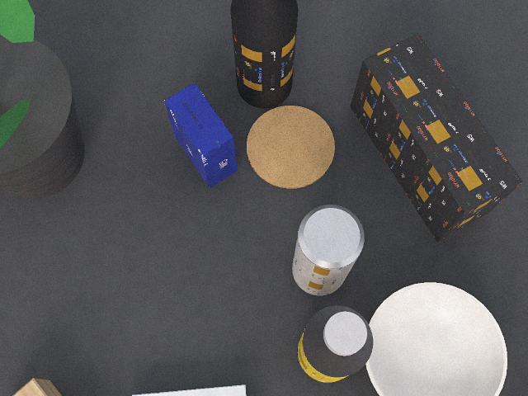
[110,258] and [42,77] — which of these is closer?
[42,77]

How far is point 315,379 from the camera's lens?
0.602m

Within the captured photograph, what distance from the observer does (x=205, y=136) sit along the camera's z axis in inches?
23.74

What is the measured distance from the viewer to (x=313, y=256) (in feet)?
1.719

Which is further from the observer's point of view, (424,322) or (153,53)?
(153,53)

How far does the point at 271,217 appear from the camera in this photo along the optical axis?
0.673m

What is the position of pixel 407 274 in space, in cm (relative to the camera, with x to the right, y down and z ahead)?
(14.2, 7.5, 65.5)

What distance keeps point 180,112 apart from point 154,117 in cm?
10.5

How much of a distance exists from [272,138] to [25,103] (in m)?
0.272

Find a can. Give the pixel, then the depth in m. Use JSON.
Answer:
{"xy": [327, 248], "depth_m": 0.525}

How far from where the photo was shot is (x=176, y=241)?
66.5 centimetres

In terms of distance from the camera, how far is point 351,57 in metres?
0.730

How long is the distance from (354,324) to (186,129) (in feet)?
0.795

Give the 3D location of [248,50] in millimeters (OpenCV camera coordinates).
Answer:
(-14, -134, 605)

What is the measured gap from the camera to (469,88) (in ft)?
2.354

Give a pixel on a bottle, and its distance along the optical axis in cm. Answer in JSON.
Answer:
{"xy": [334, 344], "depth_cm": 47.0}

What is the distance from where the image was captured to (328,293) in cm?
63.7

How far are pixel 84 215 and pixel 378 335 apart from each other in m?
0.313

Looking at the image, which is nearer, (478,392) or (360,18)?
(478,392)
